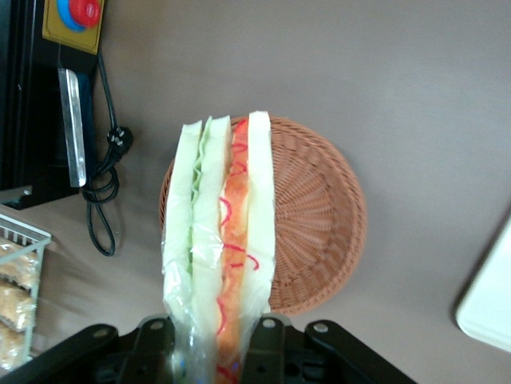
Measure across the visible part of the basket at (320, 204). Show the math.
Actual size: about 23.6 cm
Edge pixels: (317, 305), (318, 135)
Size in pixels = sqrt((318 - 317)^2 + (305 - 135)^2) = 170 px
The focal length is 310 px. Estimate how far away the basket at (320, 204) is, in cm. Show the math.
Distance = focal length * actual size / size in pixels = 310 * 23.6 / 170 = 43.0 cm
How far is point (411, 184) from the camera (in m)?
0.43
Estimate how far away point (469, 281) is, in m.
0.45
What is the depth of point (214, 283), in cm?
11.5
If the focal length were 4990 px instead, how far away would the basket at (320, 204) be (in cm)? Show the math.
Distance = focal length * actual size / size in pixels = 4990 * 23.6 / 170 = 692.7 cm
